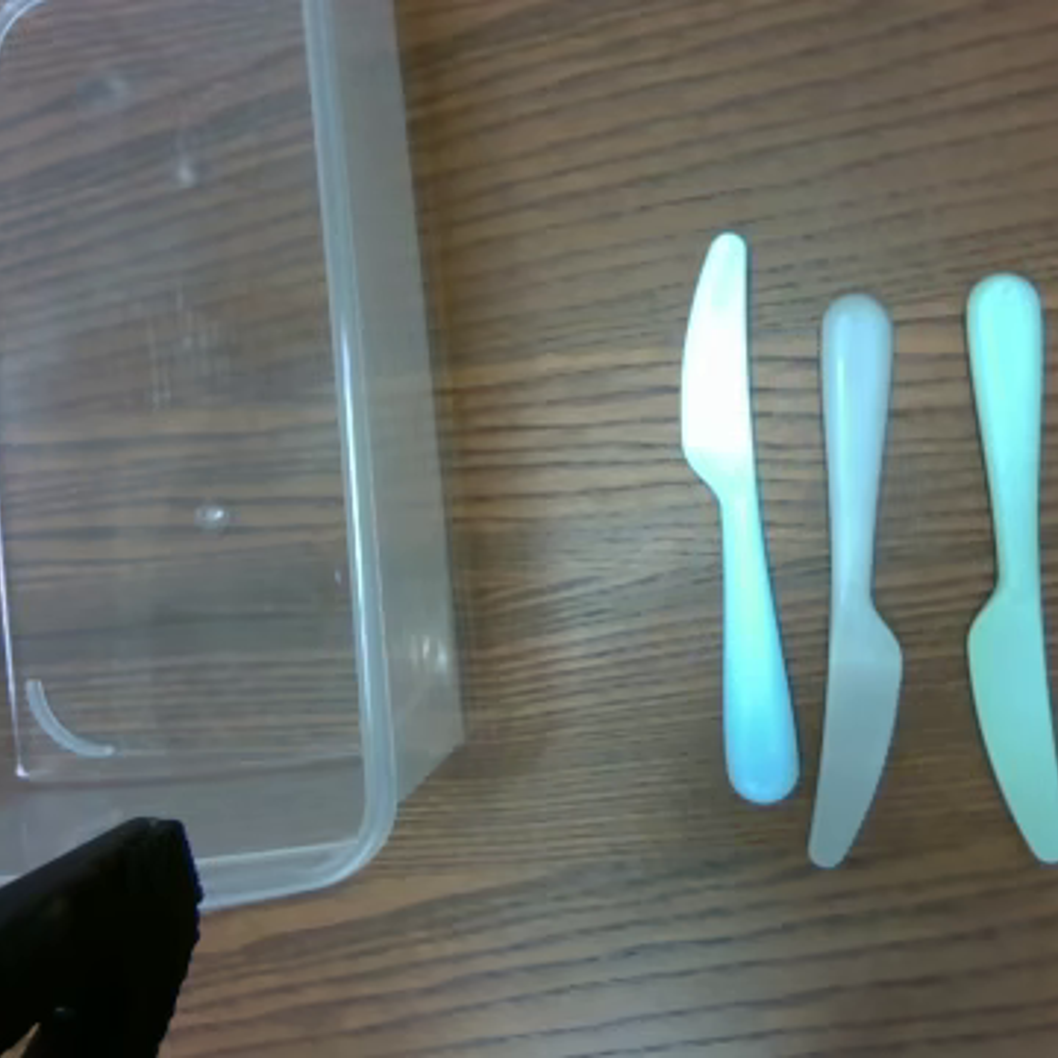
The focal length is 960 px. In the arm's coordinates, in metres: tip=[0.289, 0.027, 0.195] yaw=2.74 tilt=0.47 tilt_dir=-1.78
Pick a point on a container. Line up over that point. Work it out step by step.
Container: pixel (63, 239)
Going straight down, the gripper lands at: (698, 659)
Error right in the image ≈ -0.225 m
Error up in the image ≈ 0.143 m
Image right, in the arm's axes = (cos(yaw), sin(yaw)) = (cos(2.74), sin(2.74)) = (-0.920, 0.391)
Image up, in the arm's axes = (-sin(yaw), cos(yaw)) = (-0.391, -0.920)
Move = error right · image right + error up · image up = -0.225 · (-0.920, 0.391) + 0.143 · (-0.391, -0.920) = (0.151, -0.220) m
Target = tip + move = (0.289, 0.027) + (0.151, -0.220) = (0.440, -0.193) m
Length of the move = √(0.151² + (-0.220)²) = 0.267 m
Lined up already (within 0.02 m)? 0.267 ≥ 0.02, so no
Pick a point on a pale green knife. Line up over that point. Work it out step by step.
Pale green knife: pixel (1003, 304)
Going straight down, the gripper lands at: (698, 659)
Error right in the image ≈ 0.092 m
Error up in the image ≈ 0.110 m
Image right, in the arm's axes = (cos(yaw), sin(yaw)) = (cos(2.74), sin(2.74)) = (-0.920, 0.391)
Image up, in the arm's axes = (-sin(yaw), cos(yaw)) = (-0.391, -0.920)
Move = error right · image right + error up · image up = 0.092 · (-0.920, 0.391) + 0.110 · (-0.391, -0.920) = (-0.128, -0.065) m
Target = tip + move = (0.289, 0.027) + (-0.128, -0.065) = (0.161, -0.038) m
Length of the move = √((-0.128)² + (-0.065)²) = 0.144 m
Lined up already (within 0.02 m)? 0.144 ≥ 0.02, so no
